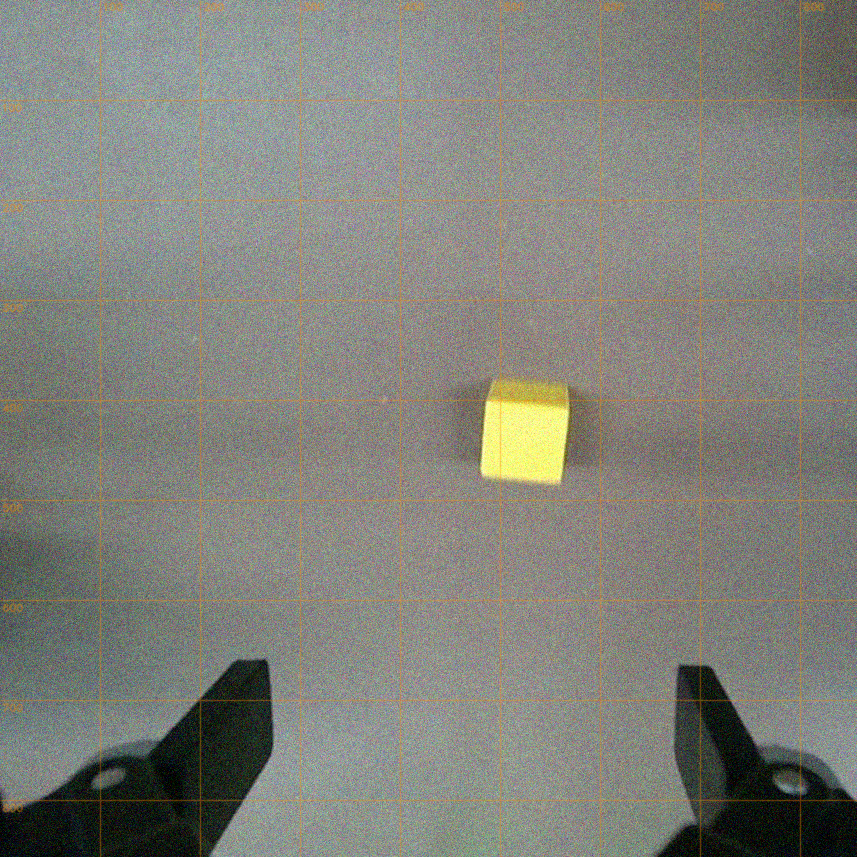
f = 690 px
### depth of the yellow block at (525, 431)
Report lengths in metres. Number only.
0.419

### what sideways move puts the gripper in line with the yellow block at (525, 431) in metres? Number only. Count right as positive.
0.013

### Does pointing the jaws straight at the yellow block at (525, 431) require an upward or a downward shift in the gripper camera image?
up

